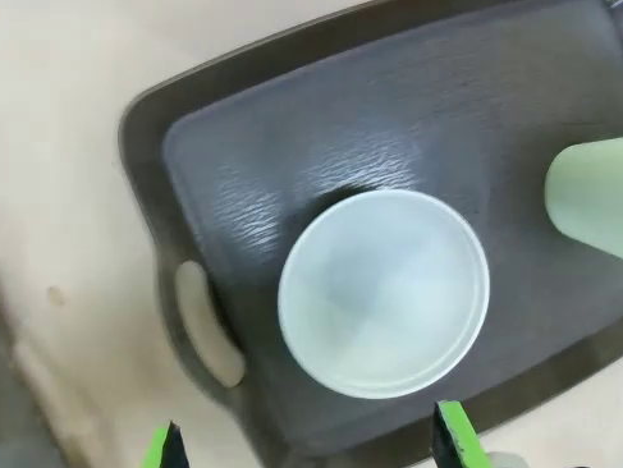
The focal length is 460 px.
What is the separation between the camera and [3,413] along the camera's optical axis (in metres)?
0.263

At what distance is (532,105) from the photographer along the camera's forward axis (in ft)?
0.987

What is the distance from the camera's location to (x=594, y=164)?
0.240 m

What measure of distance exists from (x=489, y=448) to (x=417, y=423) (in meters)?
0.089

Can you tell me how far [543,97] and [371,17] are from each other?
14.2 cm

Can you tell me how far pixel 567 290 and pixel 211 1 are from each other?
1.075 feet

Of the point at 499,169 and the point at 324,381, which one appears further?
the point at 499,169

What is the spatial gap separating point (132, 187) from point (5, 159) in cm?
9.2

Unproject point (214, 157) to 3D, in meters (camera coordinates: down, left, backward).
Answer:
(-0.046, 0.058, -0.270)

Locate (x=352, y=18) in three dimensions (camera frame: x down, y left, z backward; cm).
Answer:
(-12.9, -2.5, -25.7)

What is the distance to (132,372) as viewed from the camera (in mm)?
279

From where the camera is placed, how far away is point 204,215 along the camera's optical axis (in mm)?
273

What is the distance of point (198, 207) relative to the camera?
10.71 inches

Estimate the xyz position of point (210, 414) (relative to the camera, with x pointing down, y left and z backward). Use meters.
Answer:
(0.122, 0.067, -0.291)

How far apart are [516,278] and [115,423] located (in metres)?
0.302

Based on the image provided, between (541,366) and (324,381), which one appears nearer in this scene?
(324,381)

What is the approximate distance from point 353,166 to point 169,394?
190mm

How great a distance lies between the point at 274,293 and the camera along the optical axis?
0.285 metres

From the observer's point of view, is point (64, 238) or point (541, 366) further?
point (541, 366)

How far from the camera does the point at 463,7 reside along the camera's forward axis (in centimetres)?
27.8

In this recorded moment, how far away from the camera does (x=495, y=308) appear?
1.028 feet
